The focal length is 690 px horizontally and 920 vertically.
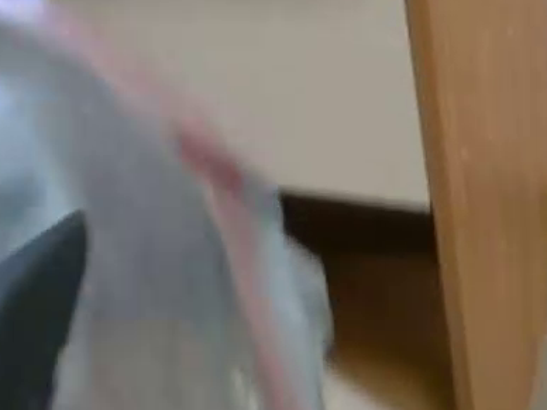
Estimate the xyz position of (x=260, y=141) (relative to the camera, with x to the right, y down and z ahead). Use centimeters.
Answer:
(-0.9, -3.4, 48.4)

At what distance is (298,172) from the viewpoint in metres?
0.483

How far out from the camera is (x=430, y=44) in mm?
382

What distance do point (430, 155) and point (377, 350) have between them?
283mm

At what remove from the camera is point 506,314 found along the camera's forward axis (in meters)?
0.575

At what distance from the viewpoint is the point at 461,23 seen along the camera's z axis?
0.421m

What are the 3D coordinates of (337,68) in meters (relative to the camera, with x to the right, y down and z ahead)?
(0.040, -0.063, 0.420)

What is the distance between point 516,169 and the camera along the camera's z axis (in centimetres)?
57.2

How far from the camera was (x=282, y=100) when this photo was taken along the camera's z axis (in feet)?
1.495

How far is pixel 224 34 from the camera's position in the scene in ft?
1.471

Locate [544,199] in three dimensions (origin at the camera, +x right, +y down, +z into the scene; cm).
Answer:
(27.6, -0.4, 69.1)

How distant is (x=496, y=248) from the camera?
21.00 inches

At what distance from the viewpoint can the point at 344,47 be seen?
0.409 meters
